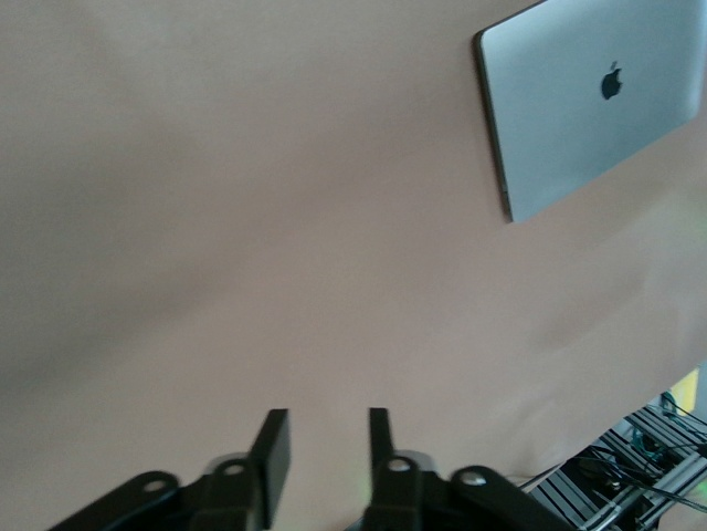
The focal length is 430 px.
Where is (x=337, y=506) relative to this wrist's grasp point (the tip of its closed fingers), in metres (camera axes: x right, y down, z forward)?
(-0.016, 0.258, 0.414)

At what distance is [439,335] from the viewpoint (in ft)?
1.73

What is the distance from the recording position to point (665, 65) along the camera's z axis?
495 millimetres

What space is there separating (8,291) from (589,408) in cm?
84.5

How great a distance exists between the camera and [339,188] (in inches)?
15.57

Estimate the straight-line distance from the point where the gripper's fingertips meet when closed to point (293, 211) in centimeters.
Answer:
25.4

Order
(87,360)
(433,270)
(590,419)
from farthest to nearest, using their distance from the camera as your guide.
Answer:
1. (590,419)
2. (433,270)
3. (87,360)

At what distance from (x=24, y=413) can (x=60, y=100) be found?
0.26 meters

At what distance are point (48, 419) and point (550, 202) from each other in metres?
0.56

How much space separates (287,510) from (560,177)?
530mm

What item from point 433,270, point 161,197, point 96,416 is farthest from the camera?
point 433,270

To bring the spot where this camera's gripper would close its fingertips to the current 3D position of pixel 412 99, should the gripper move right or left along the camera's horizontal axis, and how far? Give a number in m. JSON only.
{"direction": "right", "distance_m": 0.061}

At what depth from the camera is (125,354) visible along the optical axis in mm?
374

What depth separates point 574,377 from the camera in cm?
70.1

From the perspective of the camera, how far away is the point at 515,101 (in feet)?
1.42

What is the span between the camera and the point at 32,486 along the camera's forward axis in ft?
1.27

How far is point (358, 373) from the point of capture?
0.50m

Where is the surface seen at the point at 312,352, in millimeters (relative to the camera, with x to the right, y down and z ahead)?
(-48, 87, 457)

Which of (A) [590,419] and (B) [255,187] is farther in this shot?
(A) [590,419]

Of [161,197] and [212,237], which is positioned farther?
[212,237]

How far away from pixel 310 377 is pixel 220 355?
10.6 cm

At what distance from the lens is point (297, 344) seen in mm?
445

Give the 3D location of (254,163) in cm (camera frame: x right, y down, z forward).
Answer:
(-8.5, -8.9, 35.5)

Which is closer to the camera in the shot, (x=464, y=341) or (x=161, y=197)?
(x=161, y=197)

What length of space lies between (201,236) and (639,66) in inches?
19.95

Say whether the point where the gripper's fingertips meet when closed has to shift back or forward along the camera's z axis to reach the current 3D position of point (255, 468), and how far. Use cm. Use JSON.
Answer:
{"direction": "back", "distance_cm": 4.6}

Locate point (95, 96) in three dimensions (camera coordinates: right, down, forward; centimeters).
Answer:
(-18.0, -12.0, 29.3)
